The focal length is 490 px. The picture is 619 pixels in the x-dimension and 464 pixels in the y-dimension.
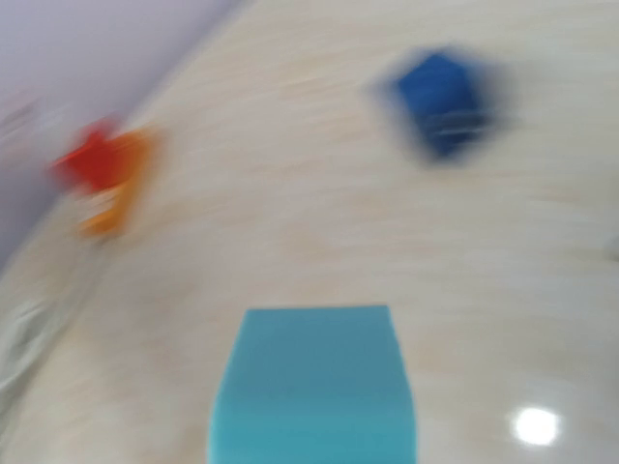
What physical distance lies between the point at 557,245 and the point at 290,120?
30.8 cm

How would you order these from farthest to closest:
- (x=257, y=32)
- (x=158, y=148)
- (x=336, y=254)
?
(x=257, y=32) → (x=158, y=148) → (x=336, y=254)

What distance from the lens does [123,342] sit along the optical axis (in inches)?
17.49

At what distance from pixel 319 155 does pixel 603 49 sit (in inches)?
9.95

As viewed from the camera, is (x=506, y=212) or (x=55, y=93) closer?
(x=506, y=212)

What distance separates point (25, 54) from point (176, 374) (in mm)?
562

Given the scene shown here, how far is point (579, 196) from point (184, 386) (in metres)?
0.314

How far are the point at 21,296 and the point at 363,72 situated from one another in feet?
1.771

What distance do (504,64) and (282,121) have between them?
0.229 metres

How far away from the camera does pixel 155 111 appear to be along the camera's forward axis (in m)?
0.721

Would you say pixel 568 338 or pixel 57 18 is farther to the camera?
pixel 57 18

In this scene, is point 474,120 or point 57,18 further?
point 57,18

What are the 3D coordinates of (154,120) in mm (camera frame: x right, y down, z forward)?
(-223, -166, 705)

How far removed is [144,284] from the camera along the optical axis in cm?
47.8

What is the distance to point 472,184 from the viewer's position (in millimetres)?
333

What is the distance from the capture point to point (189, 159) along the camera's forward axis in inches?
22.56

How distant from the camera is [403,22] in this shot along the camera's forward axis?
0.495 meters

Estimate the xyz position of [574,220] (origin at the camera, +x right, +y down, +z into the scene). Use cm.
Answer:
(16.3, -0.7, 27.5)

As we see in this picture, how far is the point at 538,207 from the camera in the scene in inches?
11.60

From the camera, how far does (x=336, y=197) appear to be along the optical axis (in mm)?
399

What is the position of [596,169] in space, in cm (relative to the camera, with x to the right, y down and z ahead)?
(18.5, -4.0, 28.5)

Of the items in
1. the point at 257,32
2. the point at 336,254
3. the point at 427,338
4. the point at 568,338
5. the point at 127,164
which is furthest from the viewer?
the point at 257,32

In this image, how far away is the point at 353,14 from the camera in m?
0.563
